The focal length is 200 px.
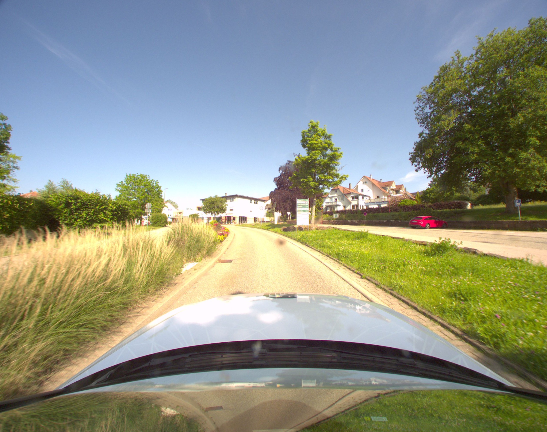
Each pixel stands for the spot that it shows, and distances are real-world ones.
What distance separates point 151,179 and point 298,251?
44857mm

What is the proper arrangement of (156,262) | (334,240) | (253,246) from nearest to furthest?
(156,262) → (334,240) → (253,246)

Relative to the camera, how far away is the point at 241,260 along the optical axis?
23.4 feet

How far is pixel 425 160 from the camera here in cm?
2564

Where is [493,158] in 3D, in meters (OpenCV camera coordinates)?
(24.04, -6.20, 22.78)

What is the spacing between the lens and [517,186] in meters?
21.4

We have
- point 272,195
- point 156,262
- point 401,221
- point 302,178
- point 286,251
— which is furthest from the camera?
point 272,195

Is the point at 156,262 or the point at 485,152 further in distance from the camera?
the point at 485,152

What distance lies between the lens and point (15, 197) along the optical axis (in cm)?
924

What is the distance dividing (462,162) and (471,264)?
79.2ft

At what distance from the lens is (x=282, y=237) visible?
15.1 m

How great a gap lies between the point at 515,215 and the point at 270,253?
27.3 m

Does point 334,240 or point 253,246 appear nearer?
point 334,240

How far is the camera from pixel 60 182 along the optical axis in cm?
2108

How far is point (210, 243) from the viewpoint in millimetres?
7295

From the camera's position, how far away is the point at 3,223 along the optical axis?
8.73 meters

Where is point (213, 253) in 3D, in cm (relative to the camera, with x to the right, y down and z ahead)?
(-236, 141, 752)

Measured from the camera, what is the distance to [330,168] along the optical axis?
17560 mm

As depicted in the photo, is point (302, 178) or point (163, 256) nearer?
point (163, 256)

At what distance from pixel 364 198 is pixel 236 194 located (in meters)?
37.5

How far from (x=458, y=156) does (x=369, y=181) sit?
46.4 metres

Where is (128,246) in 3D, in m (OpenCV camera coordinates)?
(-2.55, 0.54, 3.50)

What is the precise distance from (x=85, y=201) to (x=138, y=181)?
111 feet
